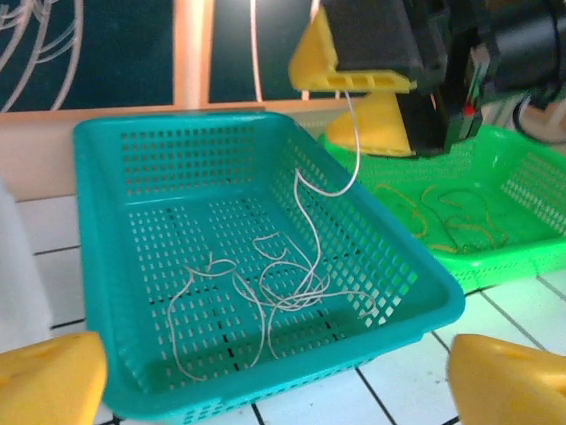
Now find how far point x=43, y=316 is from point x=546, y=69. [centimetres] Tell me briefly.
The real-world distance between point x=546, y=69 and point x=43, y=316 is approximately 31.0 centimetres.
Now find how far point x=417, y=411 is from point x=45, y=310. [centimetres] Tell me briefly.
The real-world distance between point x=45, y=310 and point x=417, y=411 is approximately 29.3 centimetres.
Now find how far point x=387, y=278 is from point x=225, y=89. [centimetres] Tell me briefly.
The real-world distance between point x=225, y=89 and point x=387, y=278 is approximately 30.6 centimetres.
